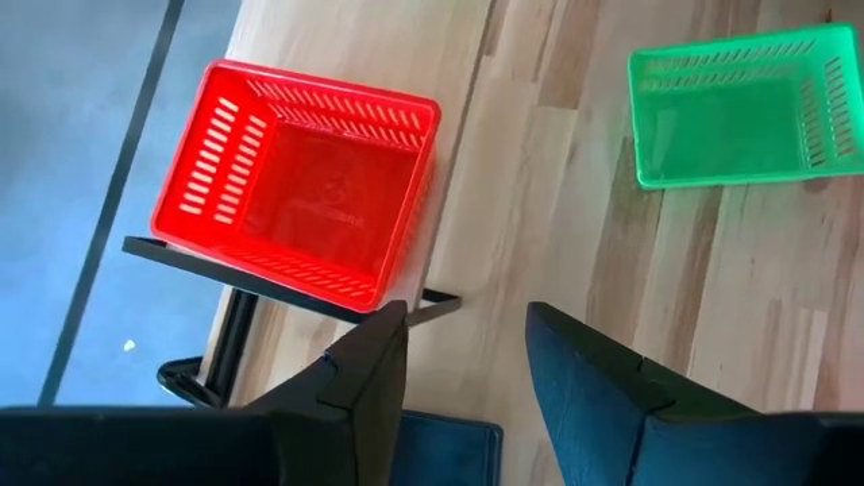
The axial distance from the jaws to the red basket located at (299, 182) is 20.0 cm.
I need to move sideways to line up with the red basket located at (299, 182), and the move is 10.4 cm left.
